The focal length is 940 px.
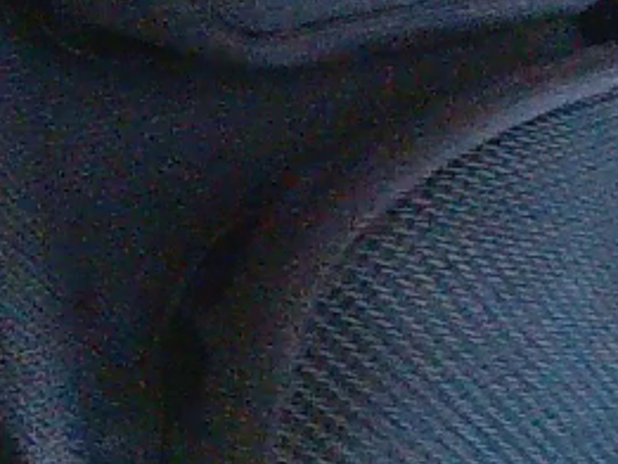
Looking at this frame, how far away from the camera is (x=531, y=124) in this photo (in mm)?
128

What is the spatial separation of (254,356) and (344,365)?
11 mm

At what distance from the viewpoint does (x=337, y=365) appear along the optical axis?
10.5cm

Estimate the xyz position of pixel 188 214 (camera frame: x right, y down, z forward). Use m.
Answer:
(-0.014, -0.002, 0.111)

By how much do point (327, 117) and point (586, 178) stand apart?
40 millimetres

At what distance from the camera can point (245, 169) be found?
116 mm

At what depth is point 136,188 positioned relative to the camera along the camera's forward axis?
105mm

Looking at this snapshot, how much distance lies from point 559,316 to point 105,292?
0.065m

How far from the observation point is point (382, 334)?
0.362ft

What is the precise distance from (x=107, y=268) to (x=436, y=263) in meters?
0.040

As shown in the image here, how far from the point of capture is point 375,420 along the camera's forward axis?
10.9 cm

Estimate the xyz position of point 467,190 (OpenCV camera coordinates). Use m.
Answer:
(0.020, -0.005, 0.120)

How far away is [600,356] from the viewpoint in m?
0.140

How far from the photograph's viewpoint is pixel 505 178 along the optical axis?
12.4cm

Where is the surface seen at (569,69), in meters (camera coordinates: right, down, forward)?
(0.038, -0.024, 0.138)

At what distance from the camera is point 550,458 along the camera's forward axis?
5.20 inches
